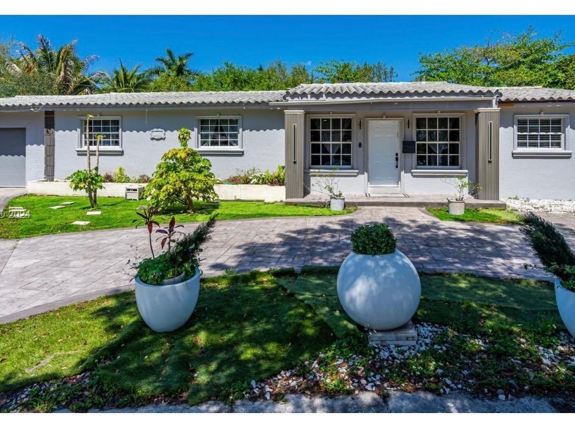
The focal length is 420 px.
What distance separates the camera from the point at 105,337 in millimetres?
3725

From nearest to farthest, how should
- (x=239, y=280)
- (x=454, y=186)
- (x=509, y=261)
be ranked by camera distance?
(x=239, y=280)
(x=509, y=261)
(x=454, y=186)

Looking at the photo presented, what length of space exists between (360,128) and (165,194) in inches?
262

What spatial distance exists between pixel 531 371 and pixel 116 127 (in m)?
14.8

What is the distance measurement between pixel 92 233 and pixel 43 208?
395 centimetres

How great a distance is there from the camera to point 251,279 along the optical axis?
5.39 m

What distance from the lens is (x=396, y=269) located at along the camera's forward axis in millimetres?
3451

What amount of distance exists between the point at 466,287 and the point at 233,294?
2798mm

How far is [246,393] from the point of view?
2835mm

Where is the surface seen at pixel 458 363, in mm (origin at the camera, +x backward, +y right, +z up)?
(-3219, 1309, -1136)

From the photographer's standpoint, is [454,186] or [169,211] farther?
[454,186]

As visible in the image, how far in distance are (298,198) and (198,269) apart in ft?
27.7

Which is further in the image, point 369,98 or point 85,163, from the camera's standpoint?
point 85,163

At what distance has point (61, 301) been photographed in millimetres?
4633

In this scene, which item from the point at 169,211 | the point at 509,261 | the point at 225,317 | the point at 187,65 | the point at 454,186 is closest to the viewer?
the point at 225,317

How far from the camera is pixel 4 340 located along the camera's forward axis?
3701 millimetres

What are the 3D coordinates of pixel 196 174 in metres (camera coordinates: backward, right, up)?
(-10.42, -2.29, 1.03)

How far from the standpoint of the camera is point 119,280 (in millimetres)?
5424

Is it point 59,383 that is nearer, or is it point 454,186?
point 59,383

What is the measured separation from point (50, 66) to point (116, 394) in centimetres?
3308

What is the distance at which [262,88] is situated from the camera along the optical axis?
32334mm

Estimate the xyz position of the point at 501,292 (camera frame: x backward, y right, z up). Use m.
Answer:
(-4.90, 2.47, -0.89)

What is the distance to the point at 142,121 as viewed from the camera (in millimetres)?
14557
